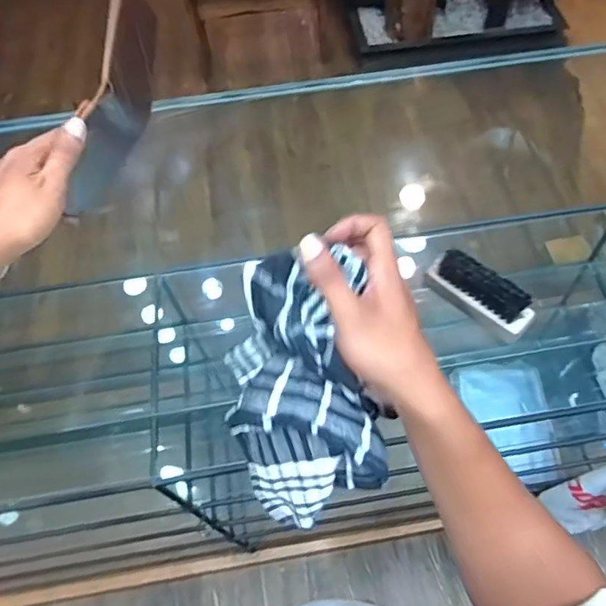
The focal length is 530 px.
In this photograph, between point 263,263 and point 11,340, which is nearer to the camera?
point 263,263

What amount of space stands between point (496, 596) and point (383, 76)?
0.57 metres

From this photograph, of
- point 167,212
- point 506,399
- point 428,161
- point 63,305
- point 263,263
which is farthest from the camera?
point 428,161

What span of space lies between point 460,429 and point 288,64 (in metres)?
2.35

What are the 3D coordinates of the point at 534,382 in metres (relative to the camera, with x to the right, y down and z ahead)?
(0.628, 0.214, 1.416)

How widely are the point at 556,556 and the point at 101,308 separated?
1615 millimetres

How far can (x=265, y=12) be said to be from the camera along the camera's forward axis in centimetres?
228.0

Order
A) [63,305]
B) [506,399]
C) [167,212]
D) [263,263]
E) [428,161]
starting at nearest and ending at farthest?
1. [263,263]
2. [506,399]
3. [63,305]
4. [167,212]
5. [428,161]

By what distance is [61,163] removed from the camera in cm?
45.1

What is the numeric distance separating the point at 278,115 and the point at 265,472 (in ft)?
6.47

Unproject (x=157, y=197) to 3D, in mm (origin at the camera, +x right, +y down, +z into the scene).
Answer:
(-565, -412, 2099)

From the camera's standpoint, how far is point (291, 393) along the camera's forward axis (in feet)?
1.30

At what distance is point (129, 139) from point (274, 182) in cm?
58.1

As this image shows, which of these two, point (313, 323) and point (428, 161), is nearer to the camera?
point (313, 323)

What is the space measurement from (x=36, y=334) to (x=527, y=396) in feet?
5.00

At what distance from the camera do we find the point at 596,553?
1.39m

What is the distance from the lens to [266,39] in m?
2.35

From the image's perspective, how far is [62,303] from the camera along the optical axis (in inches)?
68.12

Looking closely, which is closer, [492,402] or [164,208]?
[492,402]

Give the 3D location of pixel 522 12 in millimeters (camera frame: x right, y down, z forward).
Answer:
(984, -1302, 2315)

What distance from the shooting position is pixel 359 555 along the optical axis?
1.41 metres

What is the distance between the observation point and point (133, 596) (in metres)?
1.39

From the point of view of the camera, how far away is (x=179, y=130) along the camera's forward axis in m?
2.14
